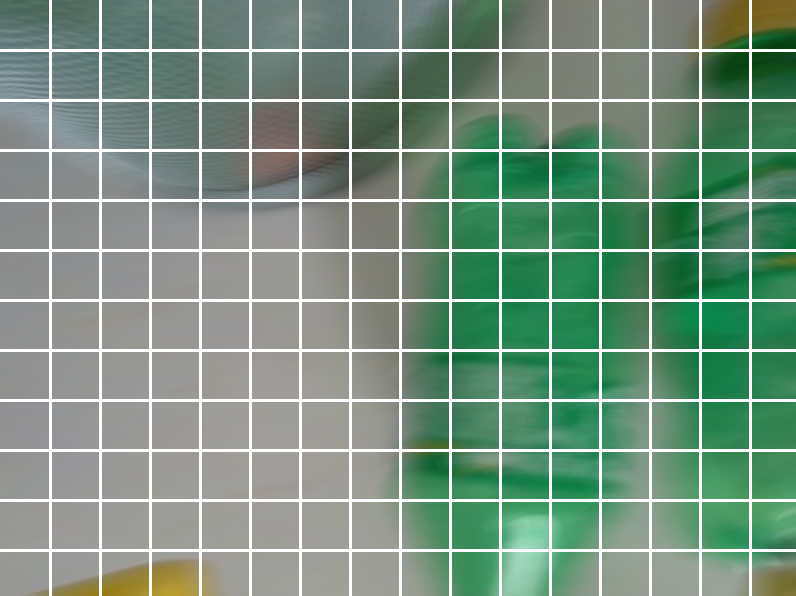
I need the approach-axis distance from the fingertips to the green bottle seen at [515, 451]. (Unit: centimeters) About 5.5 centimetres.
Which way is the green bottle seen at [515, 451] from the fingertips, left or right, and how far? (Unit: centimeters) Right 0.9 centimetres.
